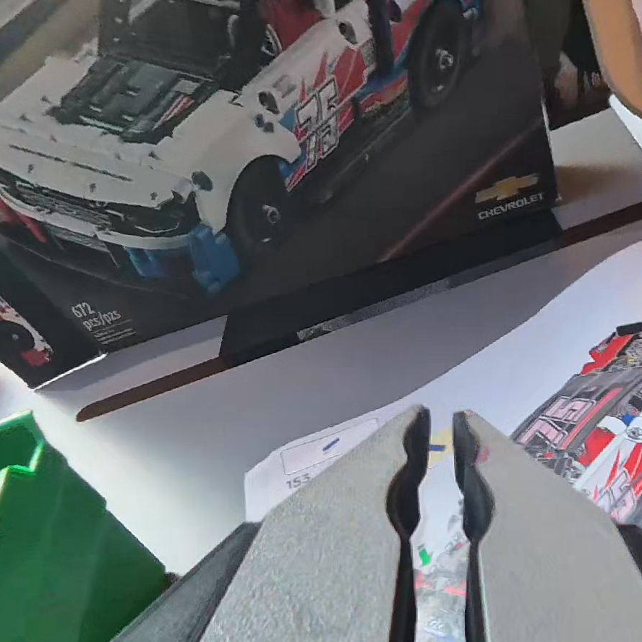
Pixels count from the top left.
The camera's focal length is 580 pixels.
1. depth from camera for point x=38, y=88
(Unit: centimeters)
43 centimeters.
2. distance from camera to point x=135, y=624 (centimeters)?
8 centimeters.
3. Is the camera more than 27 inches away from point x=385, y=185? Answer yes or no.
No.
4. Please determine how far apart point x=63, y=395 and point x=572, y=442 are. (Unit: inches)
17 inches.
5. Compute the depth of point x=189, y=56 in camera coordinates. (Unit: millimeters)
407 millimeters.
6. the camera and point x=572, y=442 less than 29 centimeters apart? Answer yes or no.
Yes.
